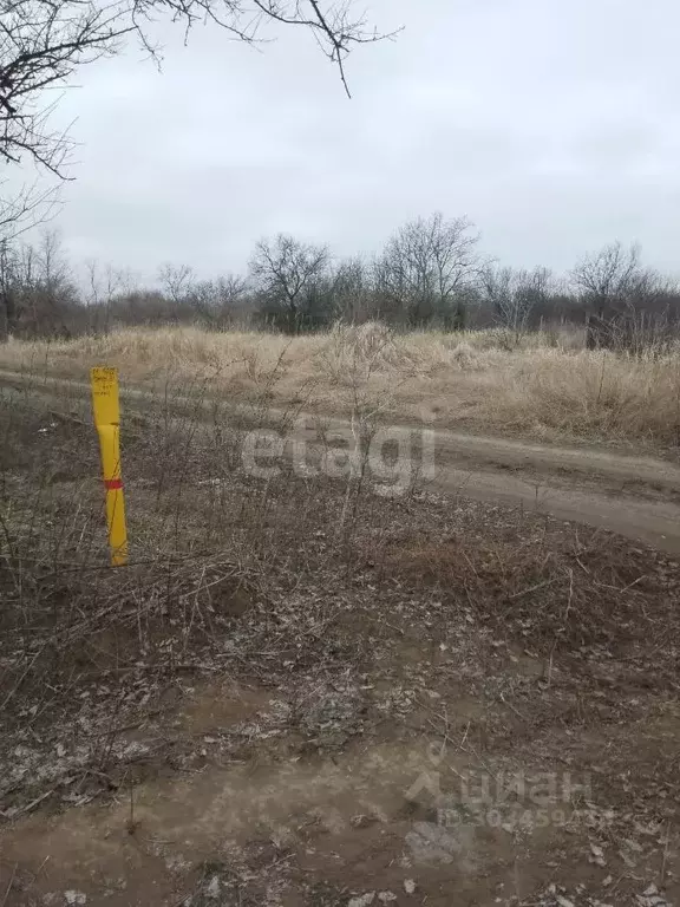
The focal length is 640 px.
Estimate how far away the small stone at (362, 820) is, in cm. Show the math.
Edges: (350, 821), (377, 820)
Actual size ≈ 9.4 cm
Size in pixels = √((377 − 350)² + (821 − 820)²) = 27 px
Distance = focal length × actual size ÷ size in pixels = 640 × 9.4 ÷ 27 = 222.8 cm
